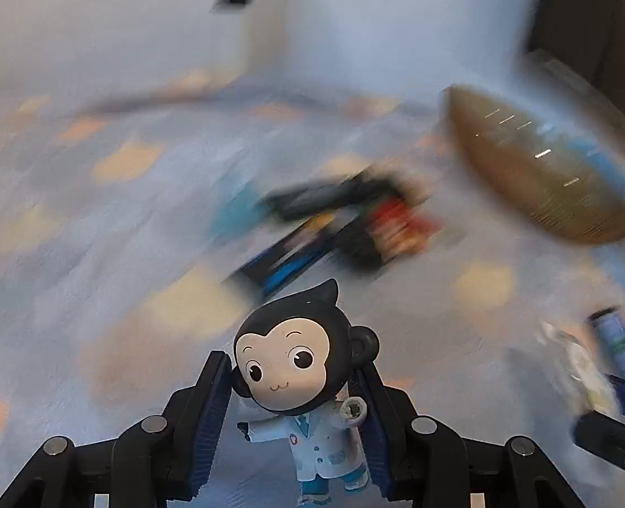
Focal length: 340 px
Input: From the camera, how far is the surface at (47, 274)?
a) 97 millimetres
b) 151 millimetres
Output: b) 151 millimetres
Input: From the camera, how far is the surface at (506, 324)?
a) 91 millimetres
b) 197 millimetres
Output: b) 197 millimetres
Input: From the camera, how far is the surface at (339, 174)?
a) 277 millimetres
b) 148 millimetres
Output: a) 277 millimetres
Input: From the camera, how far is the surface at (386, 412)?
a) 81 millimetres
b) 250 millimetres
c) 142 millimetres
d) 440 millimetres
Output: a) 81 millimetres
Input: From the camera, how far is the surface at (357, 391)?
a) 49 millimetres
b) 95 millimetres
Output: b) 95 millimetres
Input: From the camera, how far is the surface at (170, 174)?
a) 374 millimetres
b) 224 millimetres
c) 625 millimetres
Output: b) 224 millimetres
